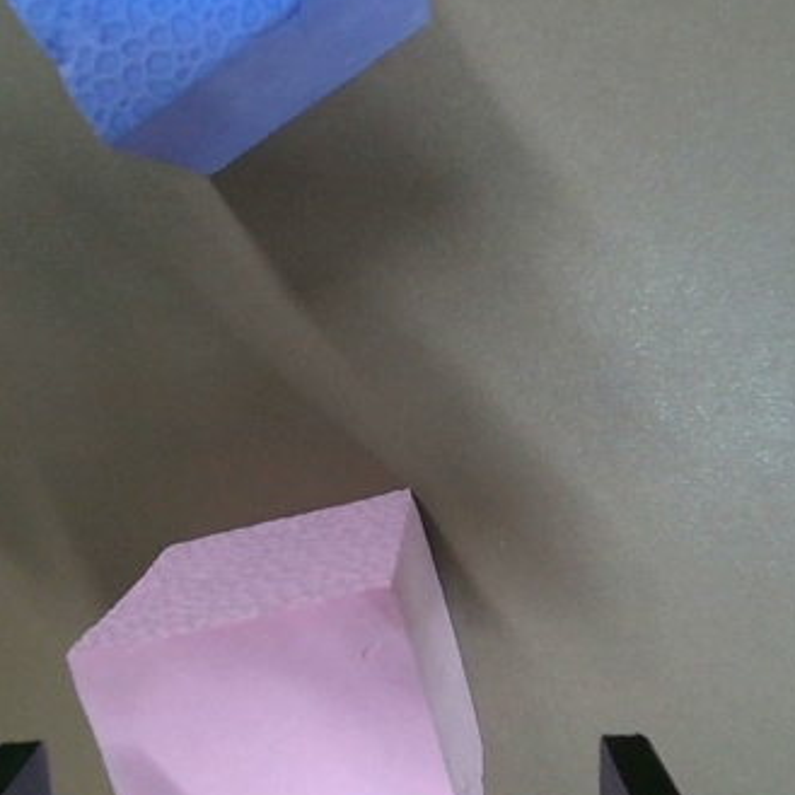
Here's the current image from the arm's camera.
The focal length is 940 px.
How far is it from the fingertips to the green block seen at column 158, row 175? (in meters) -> not visible
